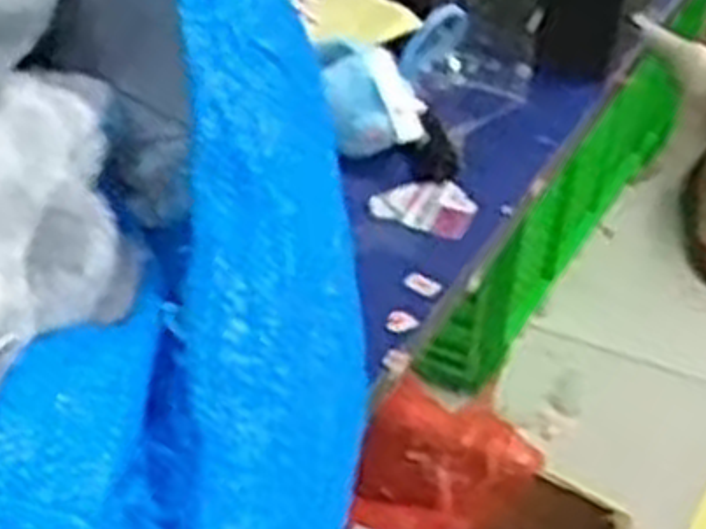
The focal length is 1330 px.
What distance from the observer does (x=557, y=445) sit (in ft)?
4.196

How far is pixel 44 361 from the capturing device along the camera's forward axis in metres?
0.373

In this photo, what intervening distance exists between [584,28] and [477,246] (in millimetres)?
215

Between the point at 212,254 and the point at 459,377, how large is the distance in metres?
0.876

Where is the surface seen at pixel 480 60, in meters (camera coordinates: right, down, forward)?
(0.064, -0.103, 0.689)

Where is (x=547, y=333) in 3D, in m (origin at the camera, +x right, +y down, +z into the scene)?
(0.193, 0.070, 1.359)

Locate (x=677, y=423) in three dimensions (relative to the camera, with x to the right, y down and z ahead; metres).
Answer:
(0.318, 0.157, 1.351)

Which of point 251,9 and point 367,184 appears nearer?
point 251,9

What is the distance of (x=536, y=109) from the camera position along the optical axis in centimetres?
66.6

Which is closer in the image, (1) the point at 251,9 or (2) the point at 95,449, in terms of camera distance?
(2) the point at 95,449

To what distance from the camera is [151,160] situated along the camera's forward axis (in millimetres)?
516

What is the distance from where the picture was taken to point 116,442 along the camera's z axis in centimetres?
35.9

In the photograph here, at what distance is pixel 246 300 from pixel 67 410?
0.073 meters

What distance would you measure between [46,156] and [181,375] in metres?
0.082

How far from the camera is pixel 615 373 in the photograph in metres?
1.358

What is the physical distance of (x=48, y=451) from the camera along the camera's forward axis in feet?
1.128

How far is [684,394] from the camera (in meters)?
1.355

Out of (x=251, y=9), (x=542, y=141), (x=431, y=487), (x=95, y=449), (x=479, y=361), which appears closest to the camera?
(x=95, y=449)

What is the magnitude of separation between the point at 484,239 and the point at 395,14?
15.6cm

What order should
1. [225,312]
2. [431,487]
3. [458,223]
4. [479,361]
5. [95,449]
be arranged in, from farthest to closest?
[479,361], [431,487], [458,223], [225,312], [95,449]

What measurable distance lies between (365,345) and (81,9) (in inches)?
7.51

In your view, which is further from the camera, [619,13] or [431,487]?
[431,487]

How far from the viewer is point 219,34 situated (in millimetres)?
439
